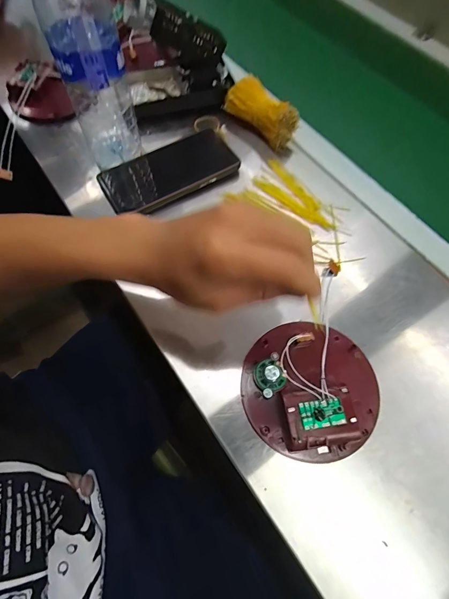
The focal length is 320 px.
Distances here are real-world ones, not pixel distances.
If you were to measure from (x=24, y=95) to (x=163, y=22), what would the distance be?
21.8cm

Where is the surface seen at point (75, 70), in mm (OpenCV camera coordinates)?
(-140, -214, 297)

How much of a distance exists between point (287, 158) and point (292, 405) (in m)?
0.346

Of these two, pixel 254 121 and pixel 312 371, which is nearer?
pixel 312 371

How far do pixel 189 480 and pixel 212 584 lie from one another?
0.125 meters

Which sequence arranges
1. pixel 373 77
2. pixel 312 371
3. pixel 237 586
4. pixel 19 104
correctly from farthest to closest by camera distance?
pixel 373 77 > pixel 19 104 > pixel 237 586 > pixel 312 371

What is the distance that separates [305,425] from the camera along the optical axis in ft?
0.841

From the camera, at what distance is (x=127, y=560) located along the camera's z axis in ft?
1.388

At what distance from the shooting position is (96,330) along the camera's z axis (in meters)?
0.459

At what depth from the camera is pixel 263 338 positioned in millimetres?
303

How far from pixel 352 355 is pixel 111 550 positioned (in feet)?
1.361

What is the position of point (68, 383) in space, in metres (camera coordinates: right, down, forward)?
(-0.229, 0.124, 0.465)

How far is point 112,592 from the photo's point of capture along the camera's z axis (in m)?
0.399

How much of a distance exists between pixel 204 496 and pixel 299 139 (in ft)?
1.716

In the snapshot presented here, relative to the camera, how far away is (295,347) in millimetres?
301

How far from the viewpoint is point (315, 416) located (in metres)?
0.259

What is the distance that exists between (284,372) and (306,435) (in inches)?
2.12

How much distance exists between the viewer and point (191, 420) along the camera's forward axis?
51.6 centimetres

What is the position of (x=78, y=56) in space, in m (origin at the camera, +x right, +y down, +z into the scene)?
(-0.129, -0.215, 0.280)

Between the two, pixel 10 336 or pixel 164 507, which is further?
pixel 164 507

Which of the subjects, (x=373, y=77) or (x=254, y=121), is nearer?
(x=254, y=121)

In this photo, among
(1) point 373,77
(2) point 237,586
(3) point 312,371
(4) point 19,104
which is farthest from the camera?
(1) point 373,77

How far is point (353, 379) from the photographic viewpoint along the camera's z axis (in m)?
0.291
